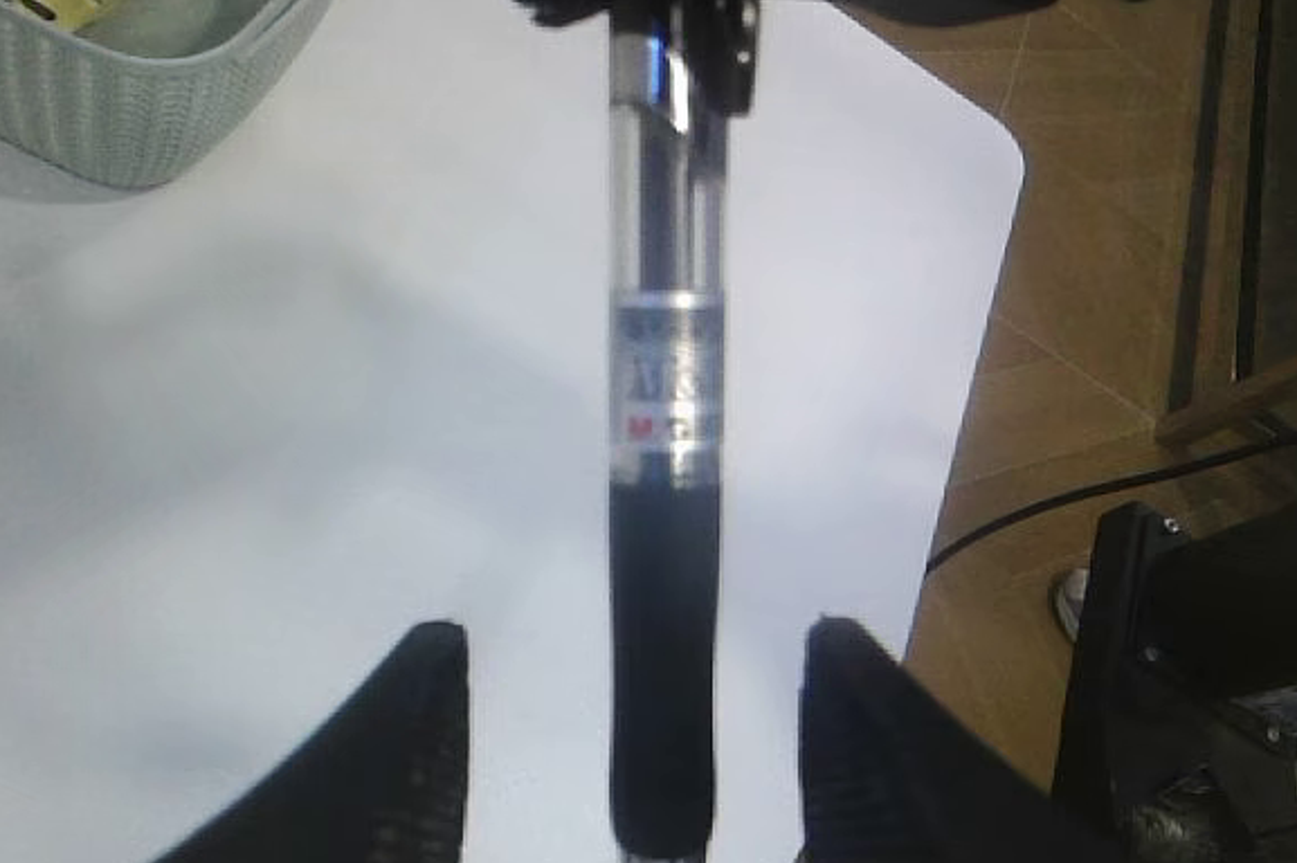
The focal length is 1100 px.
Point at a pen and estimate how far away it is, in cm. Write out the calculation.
Position in the image: (664, 580)
Edges: (610, 495), (720, 495)
Span in pixels = 720 - 610 = 110 px
Real span: about 1.0 cm
Distance from the camera = focal length * real span / span in pixels = 1100 * 1.0 / 110 = 10.0 cm
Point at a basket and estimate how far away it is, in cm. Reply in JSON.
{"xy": [144, 100], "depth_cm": 35.8}
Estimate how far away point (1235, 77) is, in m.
2.647
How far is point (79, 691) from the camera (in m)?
0.340
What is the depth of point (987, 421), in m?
1.817
